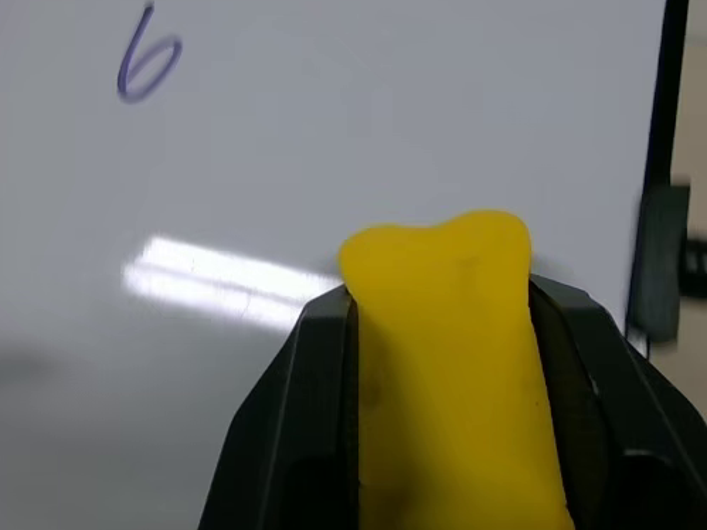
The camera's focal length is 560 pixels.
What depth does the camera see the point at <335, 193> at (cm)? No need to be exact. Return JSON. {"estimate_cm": 13}
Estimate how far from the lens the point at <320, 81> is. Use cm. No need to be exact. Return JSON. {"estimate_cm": 13}
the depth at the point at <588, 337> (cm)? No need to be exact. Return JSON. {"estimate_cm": 7}
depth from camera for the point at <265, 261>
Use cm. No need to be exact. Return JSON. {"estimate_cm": 12}
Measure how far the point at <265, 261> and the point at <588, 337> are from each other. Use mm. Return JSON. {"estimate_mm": 73}
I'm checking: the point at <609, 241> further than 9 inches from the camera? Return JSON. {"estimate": false}
